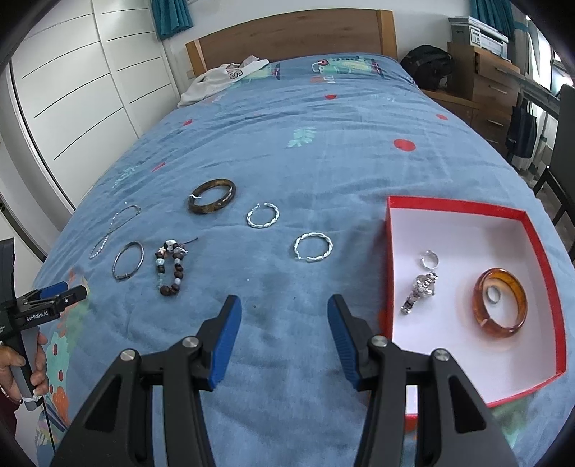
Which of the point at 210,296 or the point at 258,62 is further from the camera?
the point at 258,62

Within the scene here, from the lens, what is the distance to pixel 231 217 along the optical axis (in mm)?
278

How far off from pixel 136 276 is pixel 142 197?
0.213 m

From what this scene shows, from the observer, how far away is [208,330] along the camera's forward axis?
8.2 cm

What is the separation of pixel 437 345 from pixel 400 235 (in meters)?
0.124

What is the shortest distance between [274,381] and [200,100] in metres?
1.374

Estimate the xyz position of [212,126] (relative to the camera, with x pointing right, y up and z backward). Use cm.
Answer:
(-21.0, 33.7, -55.7)

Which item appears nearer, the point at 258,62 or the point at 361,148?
the point at 361,148

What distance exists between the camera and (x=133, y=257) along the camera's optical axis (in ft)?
0.911

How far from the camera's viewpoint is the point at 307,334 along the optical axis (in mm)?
167

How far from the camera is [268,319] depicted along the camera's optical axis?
181mm

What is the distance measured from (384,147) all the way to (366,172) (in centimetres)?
9.8

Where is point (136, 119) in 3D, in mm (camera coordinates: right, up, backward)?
(-1041, 857, -1112)

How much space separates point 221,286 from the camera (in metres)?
0.213

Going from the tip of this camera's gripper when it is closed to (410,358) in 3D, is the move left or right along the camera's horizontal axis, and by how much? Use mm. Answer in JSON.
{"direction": "right", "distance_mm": 49}

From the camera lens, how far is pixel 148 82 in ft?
3.688

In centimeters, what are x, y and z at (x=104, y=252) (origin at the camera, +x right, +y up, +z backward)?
(-32.9, -1.9, -30.3)

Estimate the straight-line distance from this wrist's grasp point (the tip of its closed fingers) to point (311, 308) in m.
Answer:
0.060

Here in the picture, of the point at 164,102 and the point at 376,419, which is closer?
the point at 376,419

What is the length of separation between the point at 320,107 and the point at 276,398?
0.620 meters

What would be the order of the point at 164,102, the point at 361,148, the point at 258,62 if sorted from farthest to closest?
the point at 164,102, the point at 258,62, the point at 361,148

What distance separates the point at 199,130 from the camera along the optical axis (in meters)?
0.564

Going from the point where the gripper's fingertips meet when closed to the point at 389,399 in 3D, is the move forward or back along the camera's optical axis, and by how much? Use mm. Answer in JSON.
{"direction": "back", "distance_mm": 81}

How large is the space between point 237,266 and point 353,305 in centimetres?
12.0

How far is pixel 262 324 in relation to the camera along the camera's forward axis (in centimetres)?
17.9

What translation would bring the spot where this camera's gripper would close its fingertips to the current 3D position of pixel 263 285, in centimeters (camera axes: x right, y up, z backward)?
(-2.0, -0.4, -7.5)

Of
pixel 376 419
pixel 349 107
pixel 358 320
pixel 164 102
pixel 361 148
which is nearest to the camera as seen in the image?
pixel 376 419
